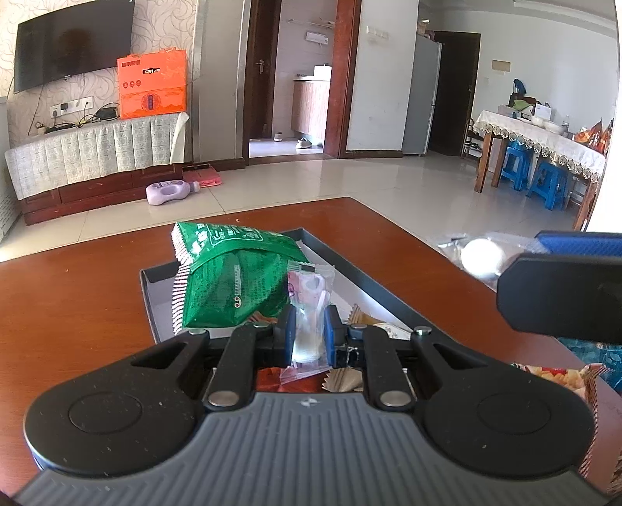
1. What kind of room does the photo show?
A living room in a home
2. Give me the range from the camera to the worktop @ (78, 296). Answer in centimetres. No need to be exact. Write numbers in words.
Twenty-three centimetres.
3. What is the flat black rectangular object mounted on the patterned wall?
It is a television.
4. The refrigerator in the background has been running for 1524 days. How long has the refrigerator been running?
1524 days
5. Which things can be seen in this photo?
There are snack packets in a tray on a table, a black gripper, a wall-mounted TV, an orange box, a purple bottle, a fridge, blue stools and a dining table.
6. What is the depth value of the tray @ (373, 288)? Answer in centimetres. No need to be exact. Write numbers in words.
Twenty-four centimetres.
